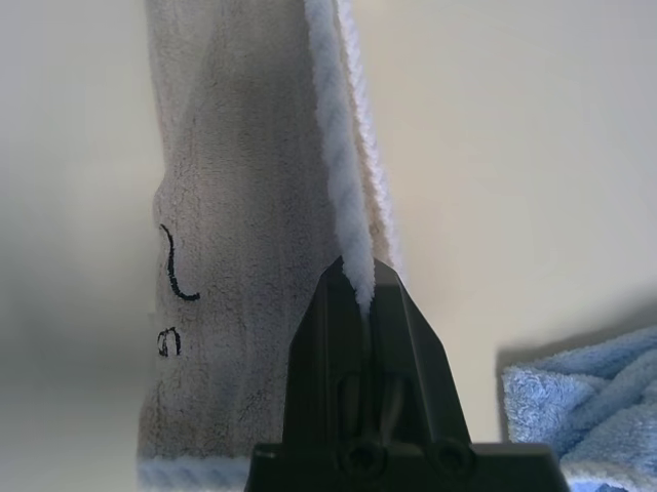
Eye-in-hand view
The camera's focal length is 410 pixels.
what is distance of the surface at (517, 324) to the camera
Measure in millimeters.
227
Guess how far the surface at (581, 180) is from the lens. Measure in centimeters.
25.6
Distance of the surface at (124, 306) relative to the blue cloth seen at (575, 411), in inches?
8.7
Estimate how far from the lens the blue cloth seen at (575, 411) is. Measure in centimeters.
19.9
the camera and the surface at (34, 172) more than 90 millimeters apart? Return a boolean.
True
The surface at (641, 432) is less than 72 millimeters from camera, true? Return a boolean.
False
